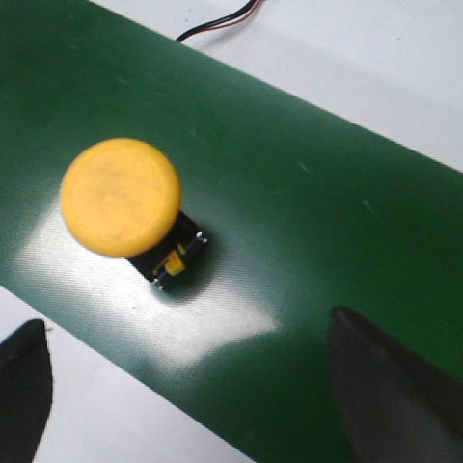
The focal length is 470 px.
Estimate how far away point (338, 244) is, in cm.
20.3
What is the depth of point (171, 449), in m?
0.259
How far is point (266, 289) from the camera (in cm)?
20.2
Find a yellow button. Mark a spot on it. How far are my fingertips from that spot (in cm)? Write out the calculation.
Where the fingertips would meet: at (195, 350), depth ~ 11.7 cm
Yellow button: at (120, 198), depth ~ 14.0 cm
Ahead = object depth - fingertip depth = 14.0 - 11.7 = 2.3 cm
Right of the fingertips ~ -2.2 cm
Down from the fingertips ~ -3.8 cm
Distance = sqrt(ahead**2 + right**2 + down**2) = sqrt(2.3**2 + (-2.2)**2 + (-3.8)**2) = 5.0 cm
